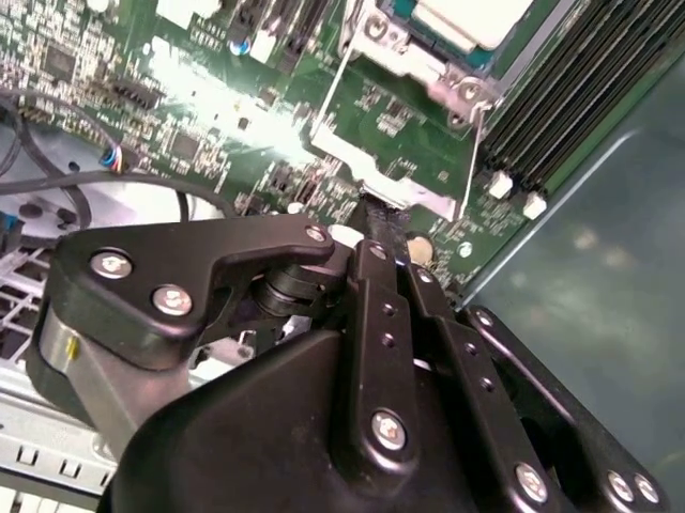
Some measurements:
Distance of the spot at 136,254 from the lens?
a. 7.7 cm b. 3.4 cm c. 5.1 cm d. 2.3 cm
a. 7.7 cm
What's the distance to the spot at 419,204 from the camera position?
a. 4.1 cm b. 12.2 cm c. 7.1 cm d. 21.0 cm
d. 21.0 cm
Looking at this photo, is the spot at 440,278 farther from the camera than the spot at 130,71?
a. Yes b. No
a. Yes
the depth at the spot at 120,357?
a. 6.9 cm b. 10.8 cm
a. 6.9 cm
